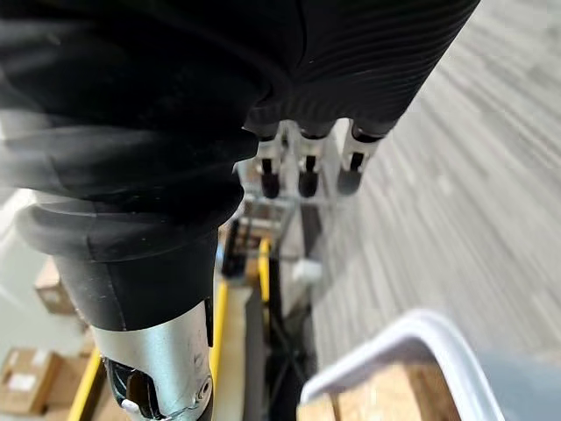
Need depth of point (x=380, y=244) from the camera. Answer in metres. 1.073
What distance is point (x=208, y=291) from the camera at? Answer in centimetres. 9.3
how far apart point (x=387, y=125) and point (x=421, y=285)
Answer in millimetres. 917
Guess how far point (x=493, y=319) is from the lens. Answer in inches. 25.3
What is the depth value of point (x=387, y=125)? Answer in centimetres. 9.8
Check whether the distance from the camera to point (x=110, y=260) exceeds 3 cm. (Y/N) Y.
